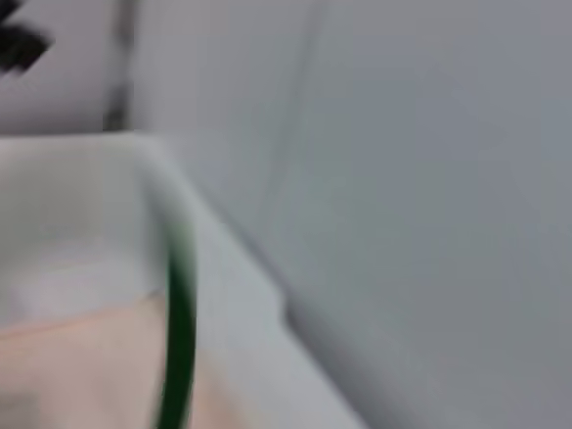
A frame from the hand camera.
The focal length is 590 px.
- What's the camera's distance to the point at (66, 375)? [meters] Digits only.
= 0.462
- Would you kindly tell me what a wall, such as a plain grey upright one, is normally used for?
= A wall is normally used to enclose or divide a space.
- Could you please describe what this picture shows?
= It is a very blurry close view of pale grey and white surfaces, with a dark green curved strip at the lower left, a peach-coloured area beside it and a dark shape in the top left corner.
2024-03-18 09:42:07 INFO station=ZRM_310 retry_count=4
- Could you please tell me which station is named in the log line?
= ZRM_310
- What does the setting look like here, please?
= It looks like an indoor spot with plain, pale grey and white surfaces, though it is too blurred to say more.
